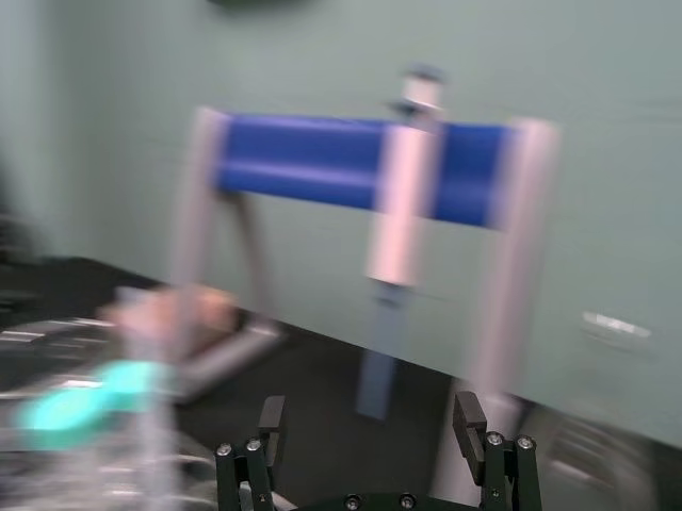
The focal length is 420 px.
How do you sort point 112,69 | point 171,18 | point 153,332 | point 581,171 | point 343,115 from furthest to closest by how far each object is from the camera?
point 112,69 → point 171,18 → point 343,115 → point 581,171 → point 153,332

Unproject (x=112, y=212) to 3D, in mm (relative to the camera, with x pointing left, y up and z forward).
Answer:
(682, 147, 1222)

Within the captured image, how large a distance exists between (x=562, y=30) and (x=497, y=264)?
44.9 cm

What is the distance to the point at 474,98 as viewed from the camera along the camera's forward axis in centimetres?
62.2

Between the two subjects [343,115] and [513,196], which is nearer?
[513,196]

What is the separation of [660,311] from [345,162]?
1.700 ft

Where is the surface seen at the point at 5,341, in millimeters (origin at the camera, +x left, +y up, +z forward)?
(237, -55, 291)

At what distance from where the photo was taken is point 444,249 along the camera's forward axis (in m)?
0.708

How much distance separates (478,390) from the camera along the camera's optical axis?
28.2 centimetres

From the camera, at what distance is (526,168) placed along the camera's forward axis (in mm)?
259

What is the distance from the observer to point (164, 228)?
1108mm

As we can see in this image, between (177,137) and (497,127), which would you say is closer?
(497,127)

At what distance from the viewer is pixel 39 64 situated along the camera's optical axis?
1.212 m

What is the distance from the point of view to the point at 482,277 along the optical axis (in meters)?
0.688

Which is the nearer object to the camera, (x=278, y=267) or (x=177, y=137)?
(x=278, y=267)

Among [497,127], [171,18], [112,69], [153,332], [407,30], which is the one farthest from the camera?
[112,69]

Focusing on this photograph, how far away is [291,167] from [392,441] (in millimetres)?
253

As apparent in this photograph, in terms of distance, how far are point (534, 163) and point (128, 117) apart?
1092 mm

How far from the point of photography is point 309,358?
0.493 meters

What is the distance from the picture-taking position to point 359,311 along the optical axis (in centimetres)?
83.6

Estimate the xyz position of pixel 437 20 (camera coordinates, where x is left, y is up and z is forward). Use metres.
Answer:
(-0.137, 0.360, 0.620)

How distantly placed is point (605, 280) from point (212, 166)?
1.806 ft
